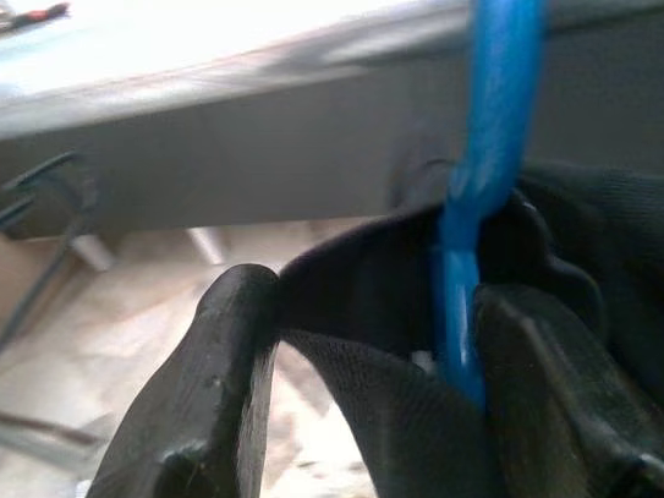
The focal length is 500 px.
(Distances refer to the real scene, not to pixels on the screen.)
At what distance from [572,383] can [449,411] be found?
0.029 metres

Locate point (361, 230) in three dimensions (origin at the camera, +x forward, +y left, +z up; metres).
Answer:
(0.113, -0.007, 0.004)

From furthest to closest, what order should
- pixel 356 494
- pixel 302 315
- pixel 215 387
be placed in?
1. pixel 356 494
2. pixel 302 315
3. pixel 215 387

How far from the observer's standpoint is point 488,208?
0.098 metres

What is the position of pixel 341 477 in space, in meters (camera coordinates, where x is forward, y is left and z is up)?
(0.873, -0.017, -0.397)

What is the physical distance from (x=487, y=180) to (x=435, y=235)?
0.018 metres

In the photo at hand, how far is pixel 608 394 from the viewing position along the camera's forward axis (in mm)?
61

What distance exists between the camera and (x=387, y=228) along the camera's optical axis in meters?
0.110

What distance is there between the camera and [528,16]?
0.251 ft

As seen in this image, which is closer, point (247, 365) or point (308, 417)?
point (247, 365)

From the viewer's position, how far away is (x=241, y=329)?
0.074 meters

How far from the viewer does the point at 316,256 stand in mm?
111

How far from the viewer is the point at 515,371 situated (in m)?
0.078

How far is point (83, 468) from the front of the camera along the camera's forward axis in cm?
73.8

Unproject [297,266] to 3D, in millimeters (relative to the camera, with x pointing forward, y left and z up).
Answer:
(109, 7, -4)

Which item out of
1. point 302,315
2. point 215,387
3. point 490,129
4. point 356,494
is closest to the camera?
point 215,387

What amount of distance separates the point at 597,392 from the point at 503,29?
0.055 meters

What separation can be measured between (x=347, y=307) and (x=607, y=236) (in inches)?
2.32

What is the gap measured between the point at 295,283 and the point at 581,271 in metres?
0.062

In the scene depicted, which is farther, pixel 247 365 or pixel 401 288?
pixel 401 288

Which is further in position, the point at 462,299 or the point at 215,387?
the point at 462,299

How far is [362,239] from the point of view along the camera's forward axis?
0.367 feet
